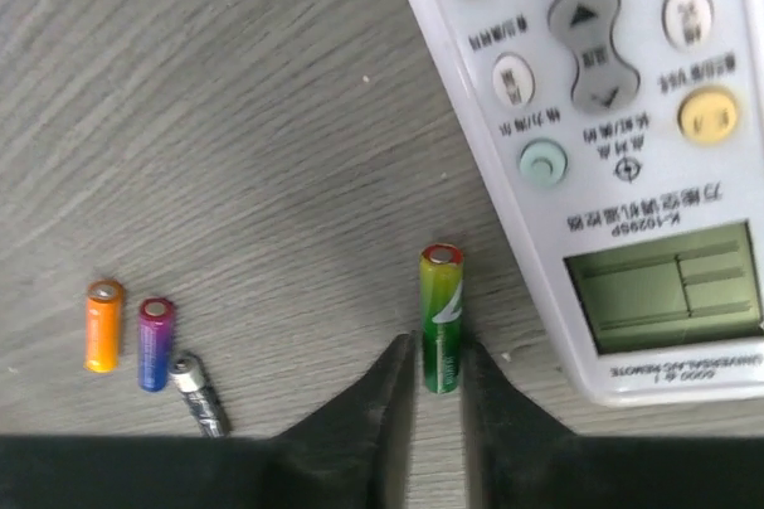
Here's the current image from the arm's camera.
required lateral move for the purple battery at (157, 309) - Left
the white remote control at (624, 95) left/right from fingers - 2.9 centimeters right
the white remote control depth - 7.9 centimeters
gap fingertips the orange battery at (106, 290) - 11.6 centimeters
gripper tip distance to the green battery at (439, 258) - 3.1 centimeters
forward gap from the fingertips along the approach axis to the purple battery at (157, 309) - 2.6 centimeters
